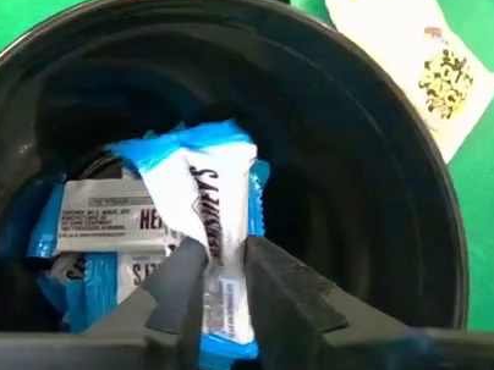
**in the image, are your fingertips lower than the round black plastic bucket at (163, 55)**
Yes.

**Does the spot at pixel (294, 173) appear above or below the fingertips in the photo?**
The spot at pixel (294, 173) appears above the fingertips in the photo.

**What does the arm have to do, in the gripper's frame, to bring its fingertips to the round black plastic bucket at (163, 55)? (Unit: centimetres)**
2.0 cm left, 5.2 cm up and 3.8 cm forward in the gripper frame.

